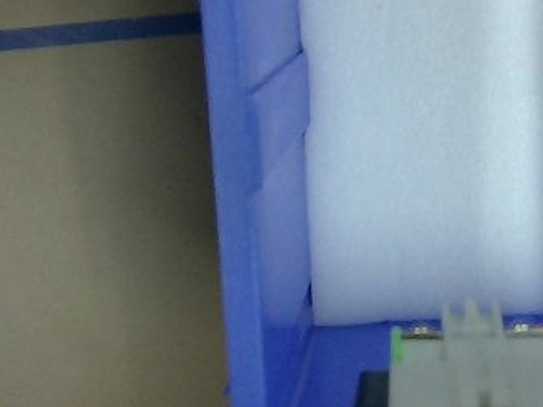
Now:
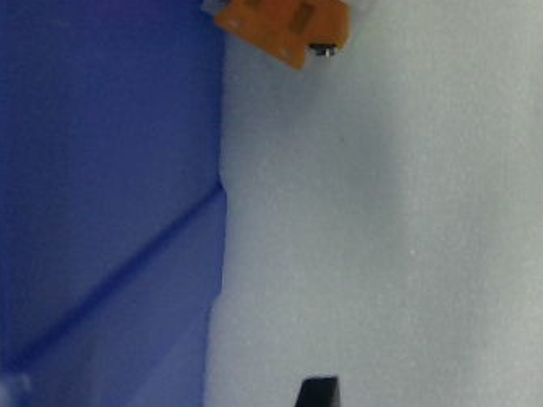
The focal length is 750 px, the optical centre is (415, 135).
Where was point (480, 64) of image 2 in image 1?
out of view
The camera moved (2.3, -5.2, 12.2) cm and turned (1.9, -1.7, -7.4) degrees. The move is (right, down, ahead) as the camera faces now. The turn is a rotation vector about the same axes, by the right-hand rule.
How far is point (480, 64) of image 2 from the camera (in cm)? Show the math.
Match in image 1: out of view, so can't triangulate
Estimated depth ≈ 22.8 cm
